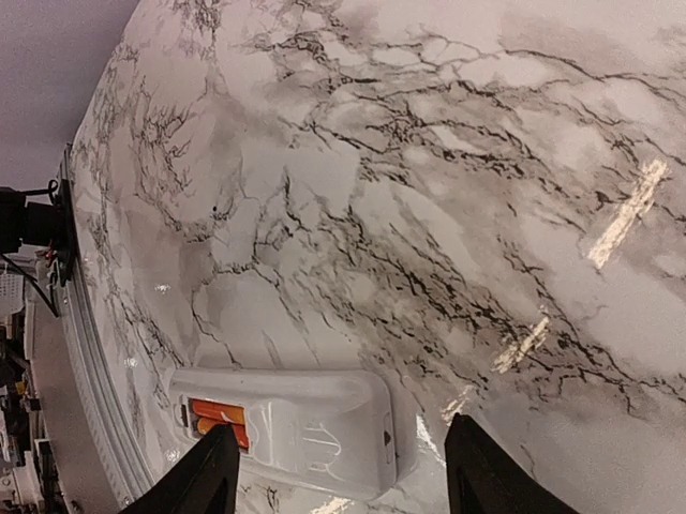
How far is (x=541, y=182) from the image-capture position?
10.2 centimetres

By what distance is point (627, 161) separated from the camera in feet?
0.28

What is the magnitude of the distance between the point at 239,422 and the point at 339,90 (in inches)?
5.98

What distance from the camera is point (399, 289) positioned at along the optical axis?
128 millimetres

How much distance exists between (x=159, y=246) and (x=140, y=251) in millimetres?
33

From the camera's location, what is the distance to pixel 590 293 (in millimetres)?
90

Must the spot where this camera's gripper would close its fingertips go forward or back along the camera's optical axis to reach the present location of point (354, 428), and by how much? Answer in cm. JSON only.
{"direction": "forward", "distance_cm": 2.0}

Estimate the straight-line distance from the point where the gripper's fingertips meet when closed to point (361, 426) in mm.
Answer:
22

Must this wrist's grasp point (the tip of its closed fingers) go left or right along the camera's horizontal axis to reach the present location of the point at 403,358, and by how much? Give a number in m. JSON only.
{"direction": "right", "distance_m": 0.022}

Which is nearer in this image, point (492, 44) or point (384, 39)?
point (492, 44)

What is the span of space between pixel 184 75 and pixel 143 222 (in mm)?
122

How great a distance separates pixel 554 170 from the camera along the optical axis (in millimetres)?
99

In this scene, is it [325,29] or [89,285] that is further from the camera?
[89,285]

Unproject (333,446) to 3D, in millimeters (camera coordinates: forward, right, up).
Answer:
(115, 0, -66)

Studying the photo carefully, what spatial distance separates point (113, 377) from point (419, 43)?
0.34 meters

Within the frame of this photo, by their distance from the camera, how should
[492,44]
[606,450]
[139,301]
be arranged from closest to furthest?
[606,450] < [492,44] < [139,301]

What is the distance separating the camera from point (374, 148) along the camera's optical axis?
0.14m

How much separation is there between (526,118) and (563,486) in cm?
12.0

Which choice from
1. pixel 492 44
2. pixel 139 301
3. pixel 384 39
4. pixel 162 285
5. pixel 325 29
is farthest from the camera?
pixel 139 301

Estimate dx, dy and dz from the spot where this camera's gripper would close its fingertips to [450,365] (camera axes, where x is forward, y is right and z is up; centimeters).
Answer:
(2.0, 3.6, 1.5)

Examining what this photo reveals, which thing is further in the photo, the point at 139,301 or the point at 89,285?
the point at 89,285

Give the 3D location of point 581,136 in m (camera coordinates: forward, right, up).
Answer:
(0.094, 0.077, 0.037)

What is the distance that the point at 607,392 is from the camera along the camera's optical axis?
0.270 ft

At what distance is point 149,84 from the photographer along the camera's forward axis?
303mm

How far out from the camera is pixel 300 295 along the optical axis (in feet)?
0.51

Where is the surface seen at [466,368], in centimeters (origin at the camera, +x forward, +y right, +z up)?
(11.0, 4.3, -3.7)

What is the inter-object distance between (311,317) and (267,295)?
0.093 ft
